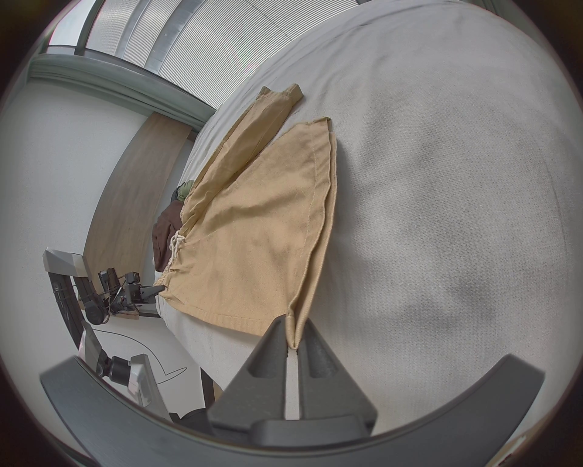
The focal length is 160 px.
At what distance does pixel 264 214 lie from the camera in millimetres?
184

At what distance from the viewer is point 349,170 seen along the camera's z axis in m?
0.14

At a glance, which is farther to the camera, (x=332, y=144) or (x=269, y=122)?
(x=269, y=122)

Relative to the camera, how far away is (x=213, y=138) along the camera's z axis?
22.65 inches

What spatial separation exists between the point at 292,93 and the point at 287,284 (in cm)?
28.3

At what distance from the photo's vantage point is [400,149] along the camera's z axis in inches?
4.20

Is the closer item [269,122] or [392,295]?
[392,295]

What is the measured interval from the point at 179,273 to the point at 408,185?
1.447 ft

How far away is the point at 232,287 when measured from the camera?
18.6 centimetres

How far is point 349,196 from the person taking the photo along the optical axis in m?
0.13

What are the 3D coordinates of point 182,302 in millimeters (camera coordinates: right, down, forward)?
(-210, 132, 255)

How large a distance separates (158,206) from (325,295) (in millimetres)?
1174

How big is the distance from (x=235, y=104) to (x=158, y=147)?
0.80 meters

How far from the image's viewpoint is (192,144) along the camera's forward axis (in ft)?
3.54

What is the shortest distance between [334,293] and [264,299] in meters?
0.07

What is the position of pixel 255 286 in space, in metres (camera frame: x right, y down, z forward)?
(-0.037, 0.055, 0.160)

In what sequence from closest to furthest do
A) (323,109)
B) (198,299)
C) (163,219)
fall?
(323,109) → (198,299) → (163,219)

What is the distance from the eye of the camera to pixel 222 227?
25.2 cm

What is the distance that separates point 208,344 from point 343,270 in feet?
0.91

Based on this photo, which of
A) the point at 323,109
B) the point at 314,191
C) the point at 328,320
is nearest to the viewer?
the point at 328,320

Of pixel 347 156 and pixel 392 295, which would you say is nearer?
pixel 392 295

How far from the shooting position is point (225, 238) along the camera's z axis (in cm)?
23.4

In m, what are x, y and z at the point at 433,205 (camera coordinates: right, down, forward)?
(0.101, -0.021, 0.086)
